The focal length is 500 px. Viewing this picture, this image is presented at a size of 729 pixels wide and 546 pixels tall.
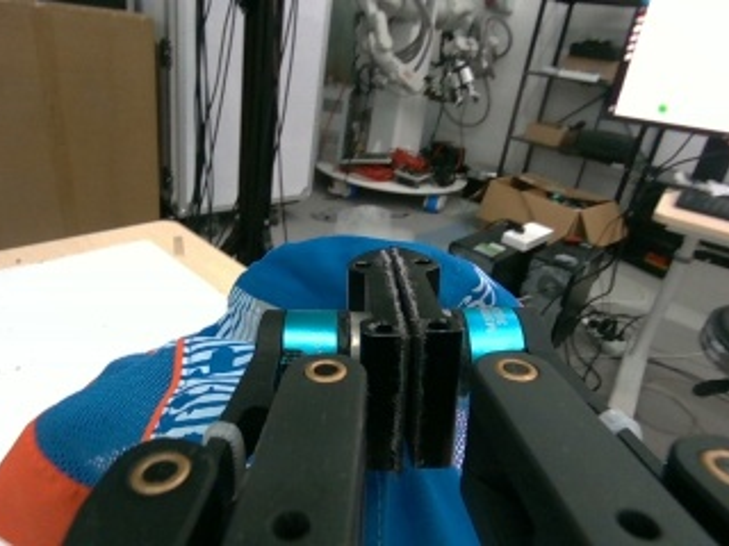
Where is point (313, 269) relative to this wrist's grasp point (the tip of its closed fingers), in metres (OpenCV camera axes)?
(-0.023, -0.008, 0.082)

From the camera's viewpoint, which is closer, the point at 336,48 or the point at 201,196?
the point at 201,196

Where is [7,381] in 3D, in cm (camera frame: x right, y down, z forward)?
(-29.4, 8.9, 39.0)

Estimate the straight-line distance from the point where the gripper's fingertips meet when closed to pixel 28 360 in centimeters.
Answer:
43.0

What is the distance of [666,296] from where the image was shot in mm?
1559

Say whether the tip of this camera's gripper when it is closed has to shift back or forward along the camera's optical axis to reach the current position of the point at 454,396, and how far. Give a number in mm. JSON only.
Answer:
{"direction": "back", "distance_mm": 23}

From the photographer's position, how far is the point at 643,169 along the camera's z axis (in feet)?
8.92

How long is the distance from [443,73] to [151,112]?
1765 millimetres

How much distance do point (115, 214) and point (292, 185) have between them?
922 millimetres

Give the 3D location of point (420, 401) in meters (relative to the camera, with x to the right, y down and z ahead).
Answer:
(0.010, 0.023, 0.091)

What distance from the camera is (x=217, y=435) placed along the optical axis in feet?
0.22

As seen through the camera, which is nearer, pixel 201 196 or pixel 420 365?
pixel 420 365

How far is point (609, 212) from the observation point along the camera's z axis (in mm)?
2529

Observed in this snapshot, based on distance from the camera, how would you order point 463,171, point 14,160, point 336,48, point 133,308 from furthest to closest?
point 463,171, point 336,48, point 14,160, point 133,308

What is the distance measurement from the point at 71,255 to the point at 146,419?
0.55 meters

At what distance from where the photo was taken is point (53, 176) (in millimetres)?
1734

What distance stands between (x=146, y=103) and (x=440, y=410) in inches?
81.95

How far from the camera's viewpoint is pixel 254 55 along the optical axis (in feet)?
4.46

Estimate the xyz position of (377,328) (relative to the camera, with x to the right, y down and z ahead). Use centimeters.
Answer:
(0.2, 1.0, 8.9)

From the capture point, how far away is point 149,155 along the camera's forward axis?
6.368 feet

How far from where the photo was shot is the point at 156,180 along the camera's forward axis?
2.00 metres

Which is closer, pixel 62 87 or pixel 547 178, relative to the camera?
pixel 62 87

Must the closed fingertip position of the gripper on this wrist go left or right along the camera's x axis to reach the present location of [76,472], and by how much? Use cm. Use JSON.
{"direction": "left", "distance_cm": 7.7}

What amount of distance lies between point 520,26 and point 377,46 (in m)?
1.02

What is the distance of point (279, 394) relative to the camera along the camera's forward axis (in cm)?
6.5

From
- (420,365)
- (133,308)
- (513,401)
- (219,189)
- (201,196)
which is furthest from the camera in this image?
(219,189)

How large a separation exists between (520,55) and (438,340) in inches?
136.94
